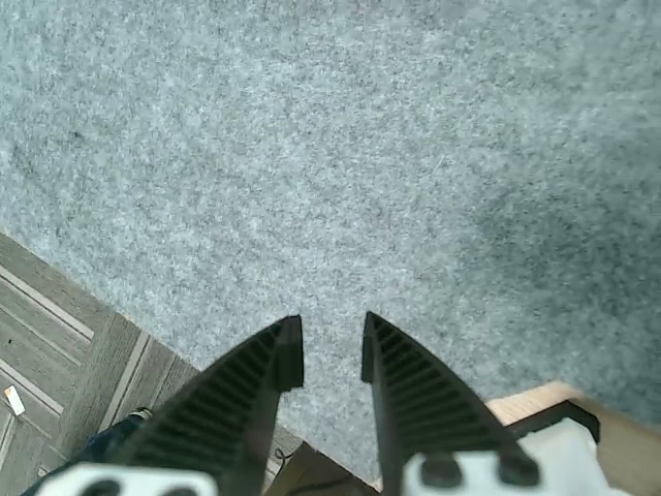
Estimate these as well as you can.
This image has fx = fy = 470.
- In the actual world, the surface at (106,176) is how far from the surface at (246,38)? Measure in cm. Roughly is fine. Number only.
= 11
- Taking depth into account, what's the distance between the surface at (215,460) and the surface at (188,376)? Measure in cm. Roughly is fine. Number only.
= 110
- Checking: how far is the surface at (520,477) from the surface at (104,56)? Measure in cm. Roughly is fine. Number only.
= 27
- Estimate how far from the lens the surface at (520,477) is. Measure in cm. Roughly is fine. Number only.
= 7
